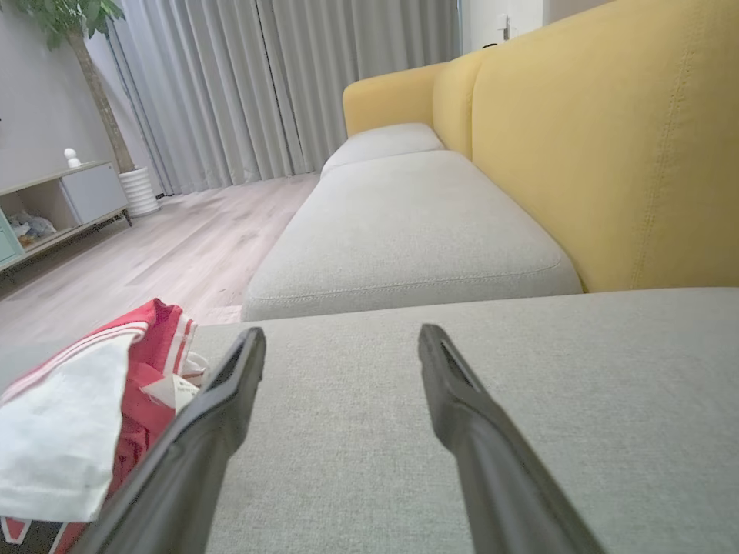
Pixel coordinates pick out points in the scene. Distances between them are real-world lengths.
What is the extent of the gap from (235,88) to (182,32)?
61.3 centimetres

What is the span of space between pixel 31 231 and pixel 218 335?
8.486ft

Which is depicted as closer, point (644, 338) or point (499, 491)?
point (499, 491)

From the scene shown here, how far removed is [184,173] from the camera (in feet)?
12.36

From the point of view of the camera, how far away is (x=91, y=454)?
8.33 inches

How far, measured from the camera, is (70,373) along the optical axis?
0.813ft

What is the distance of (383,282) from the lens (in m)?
0.61

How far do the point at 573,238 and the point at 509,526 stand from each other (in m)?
0.69

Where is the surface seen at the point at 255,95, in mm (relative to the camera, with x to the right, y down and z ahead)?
(-1037, -1643, 3480)

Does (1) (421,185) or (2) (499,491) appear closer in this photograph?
(2) (499,491)

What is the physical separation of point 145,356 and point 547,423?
0.30 m

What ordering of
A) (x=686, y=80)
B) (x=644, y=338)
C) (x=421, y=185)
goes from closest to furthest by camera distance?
(x=644, y=338) < (x=686, y=80) < (x=421, y=185)

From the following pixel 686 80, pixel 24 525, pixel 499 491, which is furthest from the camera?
pixel 686 80

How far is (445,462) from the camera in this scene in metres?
0.25

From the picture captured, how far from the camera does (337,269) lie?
64.5 centimetres

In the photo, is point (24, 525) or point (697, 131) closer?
point (24, 525)

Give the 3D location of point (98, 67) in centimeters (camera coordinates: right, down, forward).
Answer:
(-234.1, -182.9, 318.1)

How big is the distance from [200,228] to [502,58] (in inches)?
78.87

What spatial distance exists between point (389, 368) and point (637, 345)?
0.21 m

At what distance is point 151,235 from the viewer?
2502 millimetres

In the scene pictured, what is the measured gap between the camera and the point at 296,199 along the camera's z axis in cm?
276.2

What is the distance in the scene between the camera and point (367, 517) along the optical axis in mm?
218

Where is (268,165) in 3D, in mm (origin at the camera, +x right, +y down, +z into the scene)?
(-990, -1087, 3725)
